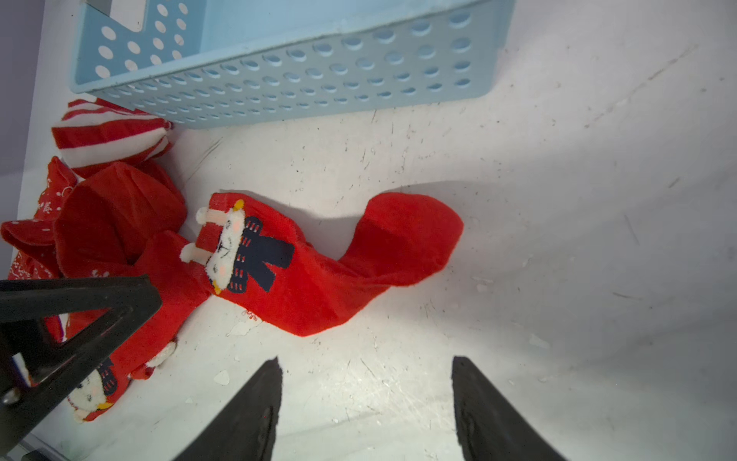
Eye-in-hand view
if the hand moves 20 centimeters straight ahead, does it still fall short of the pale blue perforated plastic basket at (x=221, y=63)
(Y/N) N
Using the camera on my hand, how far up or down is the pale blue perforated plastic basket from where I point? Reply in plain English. A correction of 9.9 centimeters up.
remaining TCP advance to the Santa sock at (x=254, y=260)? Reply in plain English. I'd say 10.8 centimeters.
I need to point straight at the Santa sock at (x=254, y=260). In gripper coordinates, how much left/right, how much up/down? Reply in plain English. Move 8.8 centimeters to the left and 2.6 centimeters down.
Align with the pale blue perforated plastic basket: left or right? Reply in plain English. Left, that's it.
